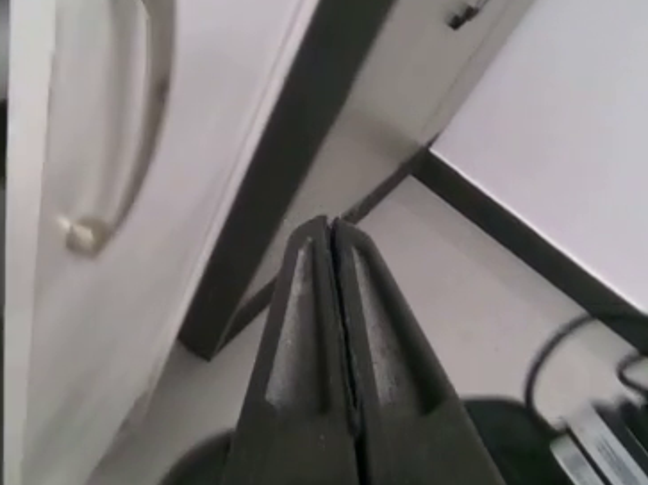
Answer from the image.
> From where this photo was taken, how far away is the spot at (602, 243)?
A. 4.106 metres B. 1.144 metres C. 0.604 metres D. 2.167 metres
B
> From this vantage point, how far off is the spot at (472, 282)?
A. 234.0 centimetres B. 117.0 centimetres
B
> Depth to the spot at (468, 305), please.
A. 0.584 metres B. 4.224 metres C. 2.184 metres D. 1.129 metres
D
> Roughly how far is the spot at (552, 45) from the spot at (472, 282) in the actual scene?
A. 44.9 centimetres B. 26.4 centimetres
A
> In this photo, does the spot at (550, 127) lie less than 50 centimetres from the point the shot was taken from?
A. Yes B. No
B
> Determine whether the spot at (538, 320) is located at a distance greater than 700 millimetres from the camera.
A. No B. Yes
B
